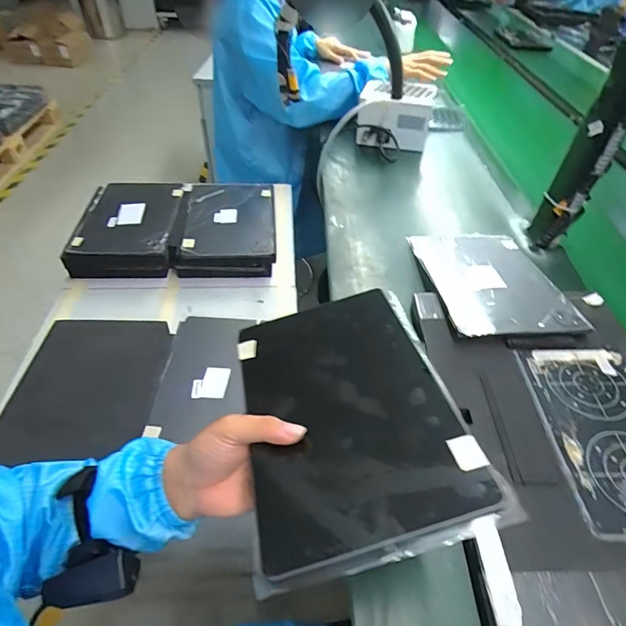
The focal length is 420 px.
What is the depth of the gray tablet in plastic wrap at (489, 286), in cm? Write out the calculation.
Endpoints: (408, 238), (592, 329)
Actual size ≈ 30.6 cm
Size in the image = √((592 − 408)² + (329 − 238)²) = 205 px
Depth = focal length × actual size / size in the image = 420 × 30.6 / 205 = 62.7 cm
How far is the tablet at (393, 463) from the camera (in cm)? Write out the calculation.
Endpoints: (255, 579), (514, 499)
Actual size ≈ 23.5 cm
Size in the image = √((514 − 255)² + (579 − 499)²) = 271 px
Depth = focal length × actual size / size in the image = 420 × 23.5 / 271 = 36.4 cm
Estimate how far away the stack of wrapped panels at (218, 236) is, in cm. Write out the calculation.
Endpoints: (175, 230), (275, 230)
Actual size ≈ 21.2 cm
Size in the image = 275 − 175 = 100 px
Depth = focal length × actual size / size in the image = 420 × 21.2 / 100 = 89.0 cm
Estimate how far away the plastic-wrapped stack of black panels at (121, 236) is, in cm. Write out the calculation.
Endpoints: (61, 254), (169, 253)
Actual size ≈ 22.3 cm
Size in the image = √((169 − 61)² + (254 − 253)²) = 108 px
Depth = focal length × actual size / size in the image = 420 × 22.3 / 108 = 86.7 cm
